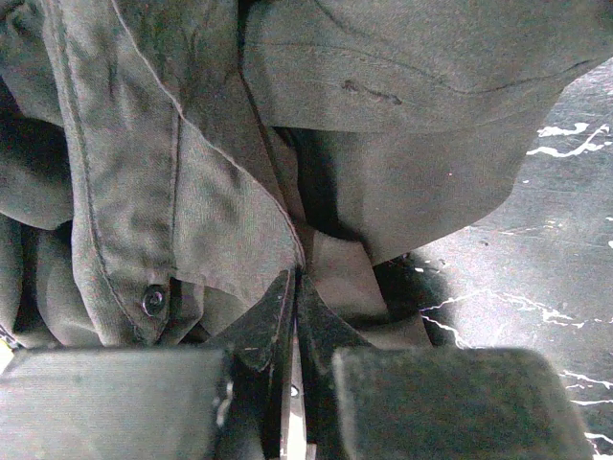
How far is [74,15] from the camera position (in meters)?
0.093

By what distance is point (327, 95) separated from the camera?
11.7 cm

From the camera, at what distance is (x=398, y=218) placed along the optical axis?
146mm

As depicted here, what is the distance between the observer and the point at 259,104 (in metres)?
0.124

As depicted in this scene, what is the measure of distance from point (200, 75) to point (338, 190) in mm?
65

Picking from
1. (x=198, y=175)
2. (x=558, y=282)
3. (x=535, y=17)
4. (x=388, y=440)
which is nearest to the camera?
(x=388, y=440)

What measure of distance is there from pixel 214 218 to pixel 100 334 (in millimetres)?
63

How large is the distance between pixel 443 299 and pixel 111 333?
0.493ft

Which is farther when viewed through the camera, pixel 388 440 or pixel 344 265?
pixel 344 265

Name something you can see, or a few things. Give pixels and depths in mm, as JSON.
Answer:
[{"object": "shirt", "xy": [192, 192], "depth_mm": 132}, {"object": "small dark button", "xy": [153, 300], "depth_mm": 144}]

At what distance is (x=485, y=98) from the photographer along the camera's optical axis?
99mm

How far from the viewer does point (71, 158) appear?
0.109 m

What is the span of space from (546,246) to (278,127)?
0.119m

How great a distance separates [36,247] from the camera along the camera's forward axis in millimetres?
152

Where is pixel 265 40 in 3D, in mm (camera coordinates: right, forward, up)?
(-10, 111, 57)

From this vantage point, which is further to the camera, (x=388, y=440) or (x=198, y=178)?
(x=198, y=178)

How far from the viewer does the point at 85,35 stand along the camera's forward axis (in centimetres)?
9.5

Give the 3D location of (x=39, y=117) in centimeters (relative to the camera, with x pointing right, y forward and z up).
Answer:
(-8.5, 12.1, 3.8)
